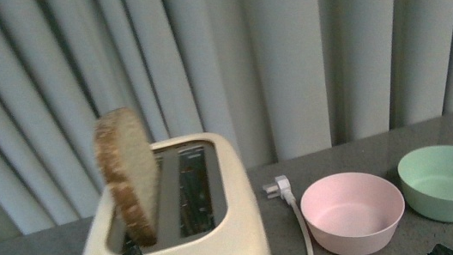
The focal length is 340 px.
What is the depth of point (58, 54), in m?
0.421
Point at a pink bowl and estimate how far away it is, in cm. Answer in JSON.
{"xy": [351, 209], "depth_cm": 44.7}
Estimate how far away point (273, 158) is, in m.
0.625
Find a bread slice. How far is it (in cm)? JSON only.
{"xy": [126, 162], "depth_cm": 24.7}
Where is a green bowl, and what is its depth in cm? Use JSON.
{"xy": [452, 184], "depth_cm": 45.4}
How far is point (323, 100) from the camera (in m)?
0.549
